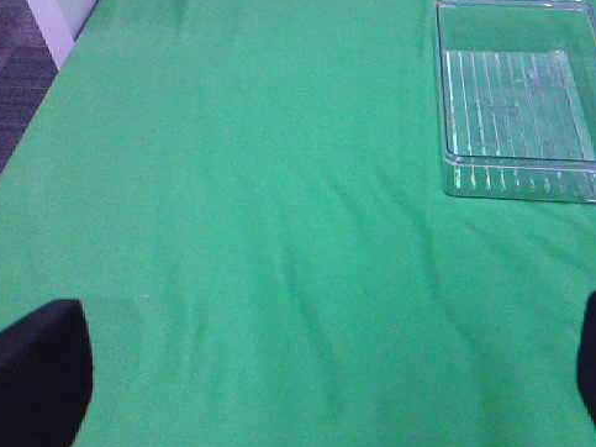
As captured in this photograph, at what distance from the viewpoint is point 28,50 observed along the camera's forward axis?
69.49 inches

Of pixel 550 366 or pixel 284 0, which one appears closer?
pixel 550 366

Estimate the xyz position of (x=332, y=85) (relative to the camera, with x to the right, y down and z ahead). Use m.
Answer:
(0.030, -0.121, 0.526)

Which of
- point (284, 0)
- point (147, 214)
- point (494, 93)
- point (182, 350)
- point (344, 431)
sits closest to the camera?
point (344, 431)

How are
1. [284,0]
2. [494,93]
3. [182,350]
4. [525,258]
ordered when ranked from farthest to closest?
[284,0], [494,93], [525,258], [182,350]

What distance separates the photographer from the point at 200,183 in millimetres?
468

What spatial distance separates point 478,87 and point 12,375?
48.6 centimetres

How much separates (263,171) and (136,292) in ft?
0.42

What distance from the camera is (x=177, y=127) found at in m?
0.50

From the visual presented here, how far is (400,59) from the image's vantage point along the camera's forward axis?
54.3cm

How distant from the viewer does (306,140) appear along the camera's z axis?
0.49 m

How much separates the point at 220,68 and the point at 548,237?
1.027ft

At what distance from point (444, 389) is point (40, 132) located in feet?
1.21

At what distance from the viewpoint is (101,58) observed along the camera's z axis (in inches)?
22.03

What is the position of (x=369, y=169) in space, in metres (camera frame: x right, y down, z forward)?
(0.055, -0.042, 0.467)

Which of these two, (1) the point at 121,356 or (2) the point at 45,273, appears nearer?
(1) the point at 121,356

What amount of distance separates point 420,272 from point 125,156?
24.7 cm

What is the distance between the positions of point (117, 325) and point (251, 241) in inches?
3.97

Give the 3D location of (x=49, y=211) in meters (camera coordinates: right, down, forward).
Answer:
(-0.179, -0.009, 0.458)

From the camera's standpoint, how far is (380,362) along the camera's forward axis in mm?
377

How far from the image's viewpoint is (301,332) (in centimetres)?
39.1

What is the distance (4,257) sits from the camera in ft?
1.43

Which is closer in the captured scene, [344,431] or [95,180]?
[344,431]
